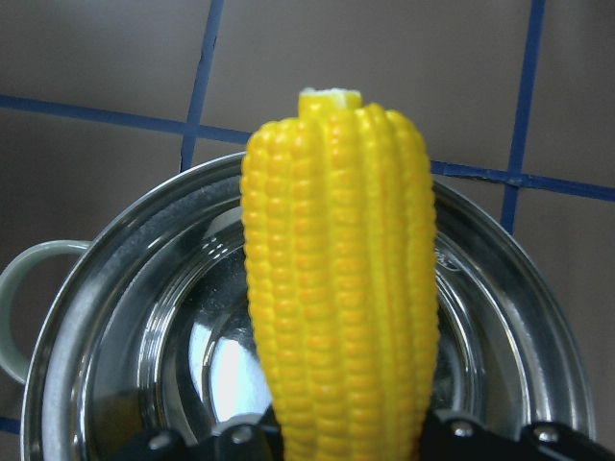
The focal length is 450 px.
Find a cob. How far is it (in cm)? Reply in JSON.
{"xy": [338, 218], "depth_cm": 11.8}
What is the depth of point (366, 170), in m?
0.12
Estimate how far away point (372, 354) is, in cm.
12.1
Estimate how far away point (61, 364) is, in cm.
19.2
